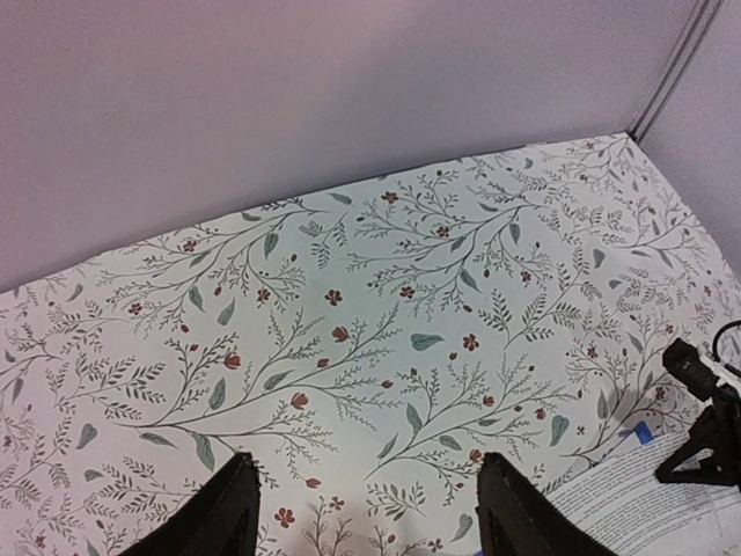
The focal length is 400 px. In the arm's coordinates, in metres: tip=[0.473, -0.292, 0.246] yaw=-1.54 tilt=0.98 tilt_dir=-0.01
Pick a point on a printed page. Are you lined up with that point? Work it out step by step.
Printed page: pixel (639, 516)
Going straight down, the gripper lands at: (349, 484)
Offset right in the picture ≈ 0.289 m
Offset up in the picture ≈ -0.067 m
Picture right, in the arm's axes = (cos(yaw), sin(yaw)) = (cos(-1.54), sin(-1.54)) = (0.031, -1.000)
Picture up, in the arm's axes = (-sin(yaw), cos(yaw)) = (1.000, 0.031)
Move = offset right × picture right + offset up × picture up = 0.289 × (0.031, -1.000) + (-0.067) × (1.000, 0.031) = (-0.058, -0.291) m
New position = tip + move = (0.473, -0.292) + (-0.058, -0.291) = (0.415, -0.583) m
Distance to move = √((-0.058)² + (-0.291)²) = 0.297 m
Lined up (within 0.02 m)? 0.297 ≥ 0.02, so no
